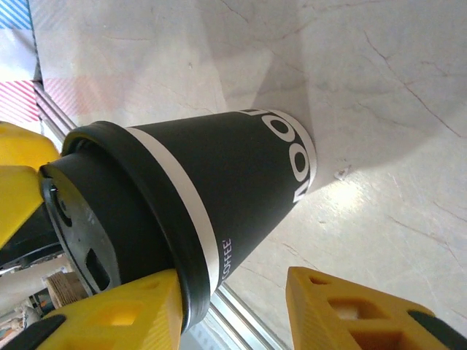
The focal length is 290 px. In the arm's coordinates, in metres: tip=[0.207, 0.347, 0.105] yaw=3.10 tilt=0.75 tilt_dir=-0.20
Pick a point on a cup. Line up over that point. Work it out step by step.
Cup: at (219, 175)
Where the gripper would land: (234, 284)
Error right in the picture ≈ -0.016 m
Error up in the picture ≈ 0.030 m
Picture right, in the arm's axes = (cos(yaw), sin(yaw)) = (cos(3.10), sin(3.10)) = (-0.999, 0.042)
Picture up, in the arm's axes = (-sin(yaw), cos(yaw)) = (-0.042, -0.999)
Move = error right * picture right + error up * picture up = -0.016 * (-0.999, 0.042) + 0.030 * (-0.042, -0.999) = (0.015, -0.031) m
New position = tip + move = (0.207, 0.347) + (0.015, -0.031) = (0.222, 0.316) m
Length of the move = sqrt(0.015^2 + (-0.031)^2) = 0.034 m
Lined up before the move (within 0.02 m)? 0.034 >= 0.02, so no
